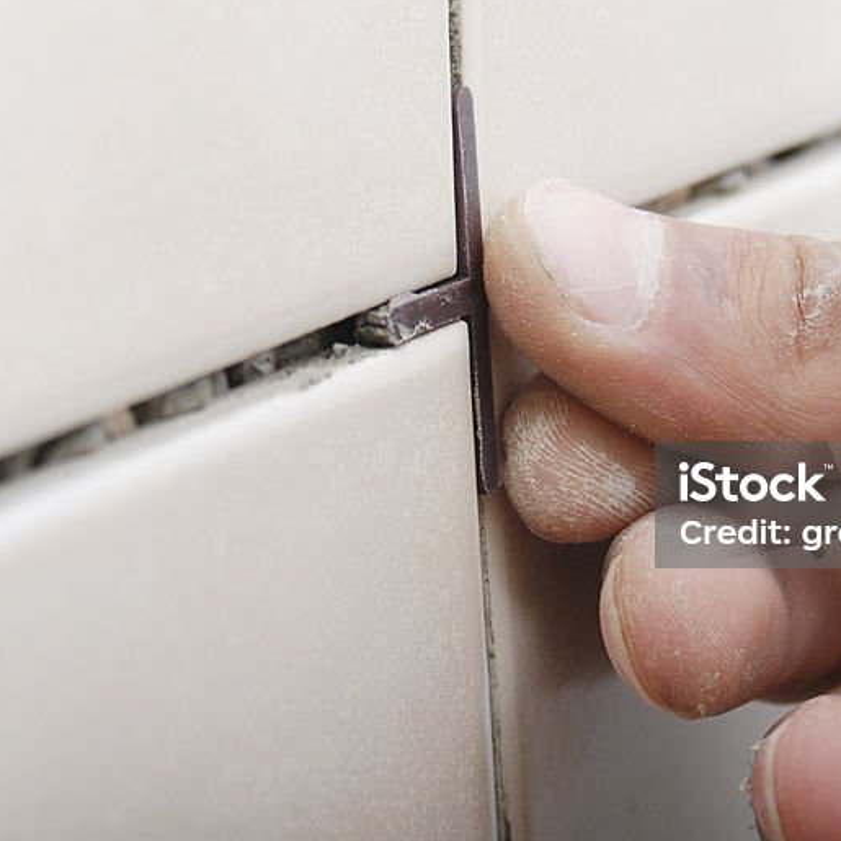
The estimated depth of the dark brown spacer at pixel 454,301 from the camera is nine inches.
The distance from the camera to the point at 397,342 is eight inches.
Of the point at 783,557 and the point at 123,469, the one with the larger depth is the point at 783,557.
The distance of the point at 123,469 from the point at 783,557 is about three inches.
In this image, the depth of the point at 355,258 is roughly eight inches.
